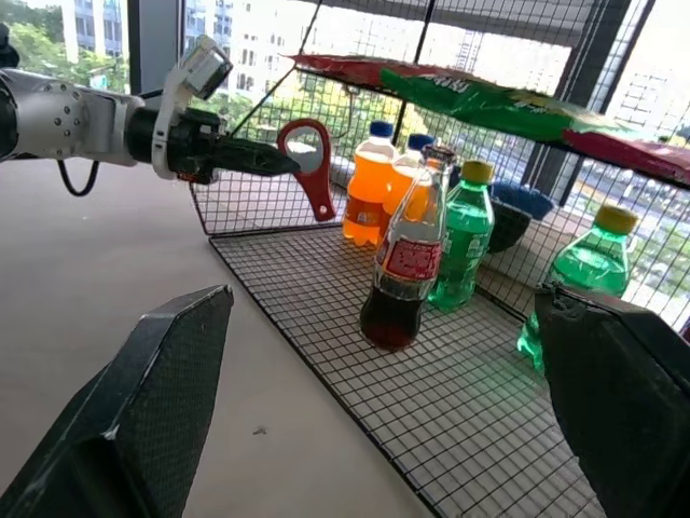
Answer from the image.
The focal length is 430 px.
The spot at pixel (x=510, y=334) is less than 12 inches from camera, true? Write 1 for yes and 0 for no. 0
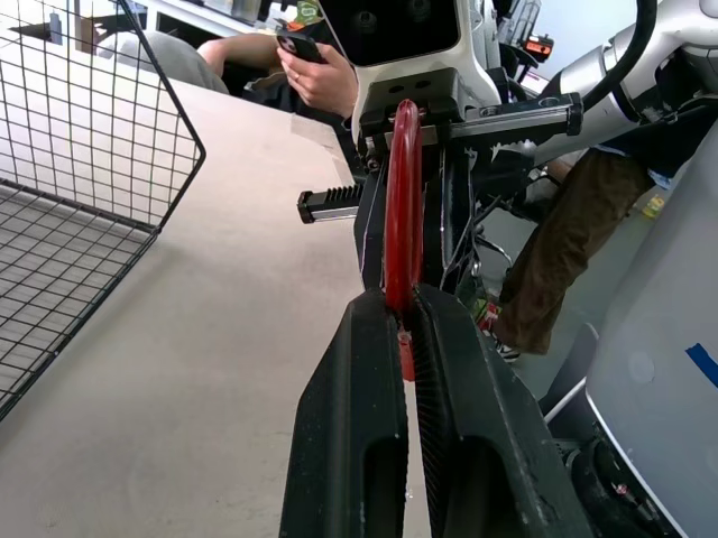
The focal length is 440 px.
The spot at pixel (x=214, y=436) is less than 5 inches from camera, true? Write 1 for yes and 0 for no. 0
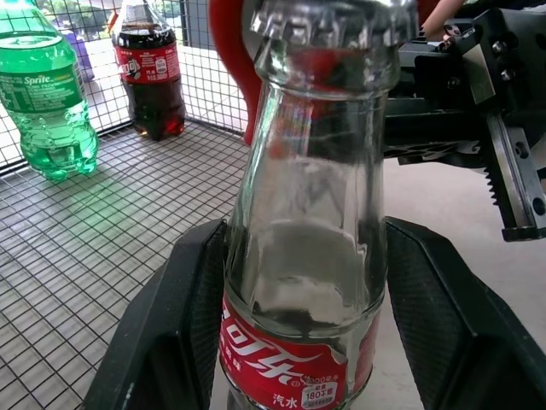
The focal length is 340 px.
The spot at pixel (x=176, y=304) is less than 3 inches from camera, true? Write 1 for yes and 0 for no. 1
